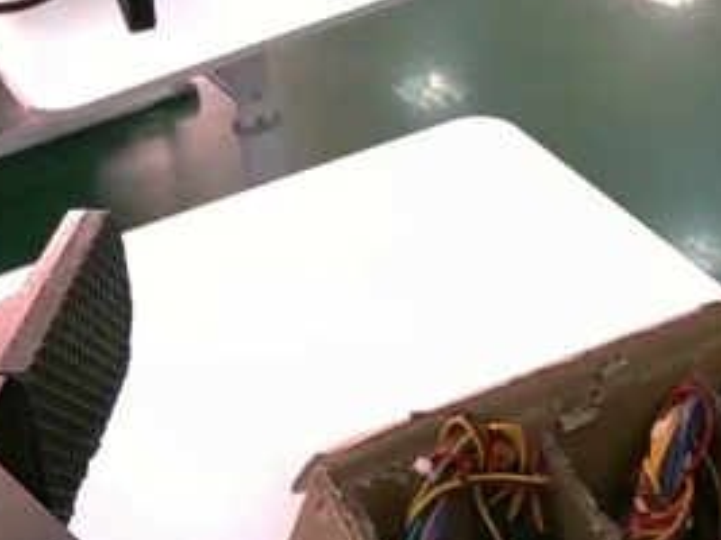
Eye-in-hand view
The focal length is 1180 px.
Which of point (103, 76) and point (660, 44) is at the front, depth-wise?
Answer: Point (103, 76) is nearer the lens.
Point (560, 276) and point (360, 58): how much farther off is the second one?
Answer: The gap is 1.68 metres.
camera distance: point (689, 222) less than point (657, 63)?
Answer: Yes.
Point (433, 176) — depth?
Answer: It's about 1.09 metres away.
